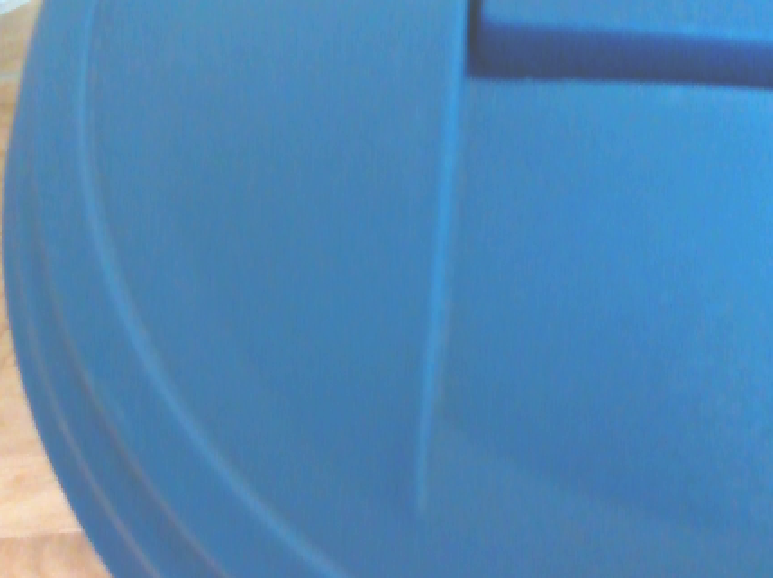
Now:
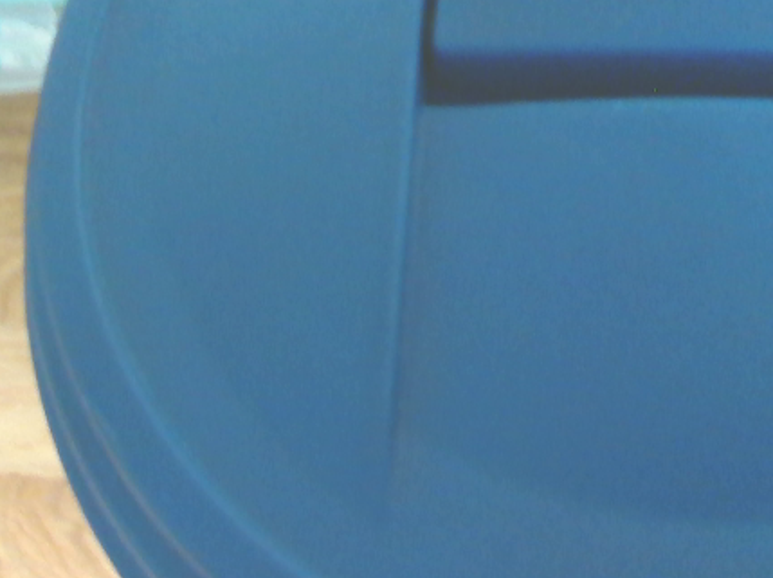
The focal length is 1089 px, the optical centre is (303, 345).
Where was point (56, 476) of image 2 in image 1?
[33, 533]
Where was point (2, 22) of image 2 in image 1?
out of view
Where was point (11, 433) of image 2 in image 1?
out of view
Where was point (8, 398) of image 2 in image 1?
out of view
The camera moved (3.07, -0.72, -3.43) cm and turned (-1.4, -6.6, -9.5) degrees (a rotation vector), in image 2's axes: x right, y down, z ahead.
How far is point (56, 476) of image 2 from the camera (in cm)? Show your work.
Match in image 1: (33, 533)
Lens distortion: small
Corrected for the turn = (33, 533) rotated by (1.4, 6.6, 9.5) degrees = (139, 466)
Parallax in x = 139 - 56 = 83 px
Pixels from centre = 139 - 303 = -164 px
Depth = (focal length * move right - pixels from centre * move ahead) / parallax = (1089 * 3.07 - (-164) * (-3.43)) / 83 = (3343.23 - 562.52) / 83 = 2780.71 / 83 = 33.5 cm
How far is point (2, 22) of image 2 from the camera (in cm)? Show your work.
Match in image 1: out of view, so can't triangulate
Estimated depth ~ 33.9 cm
